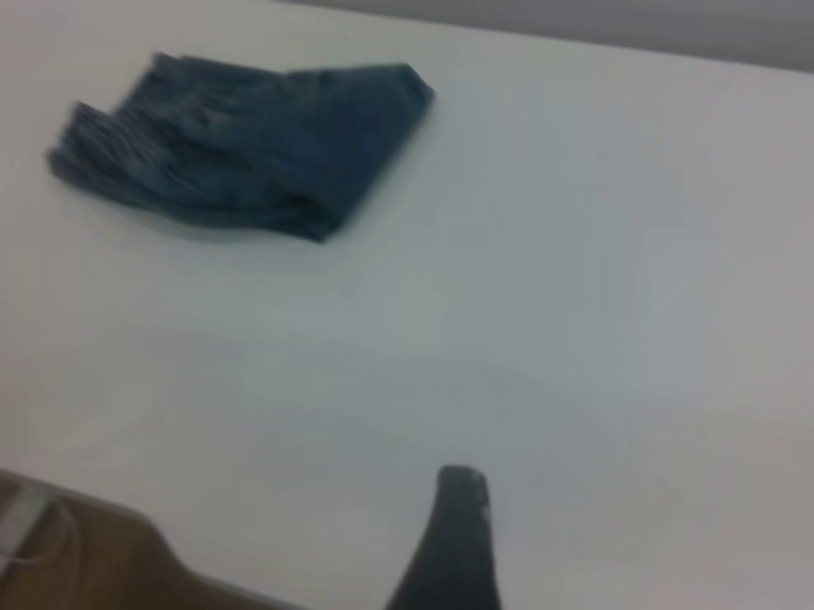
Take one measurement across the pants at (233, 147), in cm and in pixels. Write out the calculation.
Physical span ≈ 28.9 cm
Edge pixels: (58, 140), (396, 154)
Apparent span = √((396 - 58)² + (154 - 140)²) = 338 px
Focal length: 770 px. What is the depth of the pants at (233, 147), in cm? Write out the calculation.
Depth = focal length × physical span / apparent span = 770 × 28.9 / 338 = 65.8 cm
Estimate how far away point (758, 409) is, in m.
0.50
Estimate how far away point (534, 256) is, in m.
0.59
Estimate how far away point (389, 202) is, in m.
0.63
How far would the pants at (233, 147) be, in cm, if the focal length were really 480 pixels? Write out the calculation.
Depth = focal length × physical span / apparent span = 480 × 28.9 / 338 = 41.0 cm
